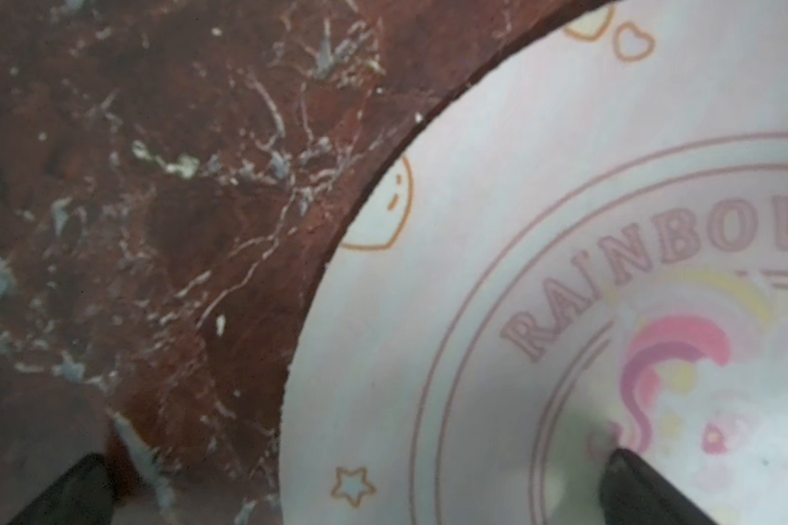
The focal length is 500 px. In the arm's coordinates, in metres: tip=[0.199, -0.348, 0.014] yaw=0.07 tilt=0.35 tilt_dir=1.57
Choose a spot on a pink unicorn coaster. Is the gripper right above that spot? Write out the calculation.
Pink unicorn coaster: pixel (492, 119)
Where the gripper would land: (355, 469)
Offset right in the picture: about 0.024 m
Offset up in the picture: about 0.062 m
Picture right, in the arm's axes = (cos(yaw), sin(yaw)) = (cos(0.07), sin(0.07)) = (0.998, 0.070)
Picture up, in the arm's axes = (-sin(yaw), cos(yaw)) = (-0.070, 0.998)
Move = offset right * picture right + offset up * picture up = 0.024 * (0.998, 0.070) + 0.062 * (-0.070, 0.998) = (0.020, 0.064) m
New position = tip + move = (0.199, -0.348) + (0.020, 0.064) = (0.219, -0.284) m
Length of the move = sqrt(0.020^2 + 0.064^2) = 0.067 m
Lined up (within 0.02 m)? 0.067 >= 0.02, so no
